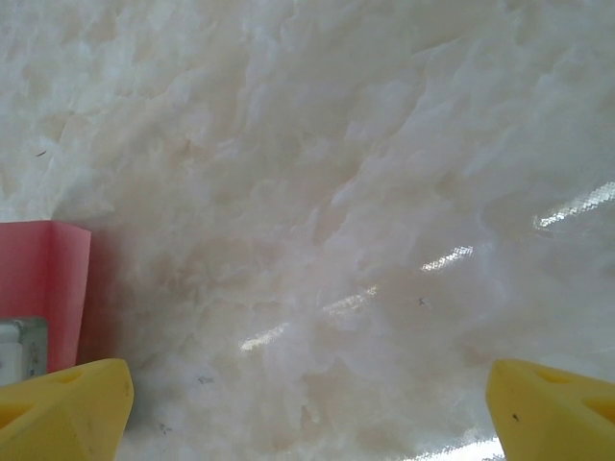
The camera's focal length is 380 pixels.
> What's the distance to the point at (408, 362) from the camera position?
Approximately 19.1 centimeters.
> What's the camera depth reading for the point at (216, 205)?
Approximately 24.3 centimeters.
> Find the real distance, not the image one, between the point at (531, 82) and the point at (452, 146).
Approximately 4.3 centimeters.
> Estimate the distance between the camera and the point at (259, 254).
Approximately 22.9 centimeters.
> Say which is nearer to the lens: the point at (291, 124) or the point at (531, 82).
The point at (531, 82).
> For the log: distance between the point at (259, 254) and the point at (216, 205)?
Approximately 4.5 centimeters.
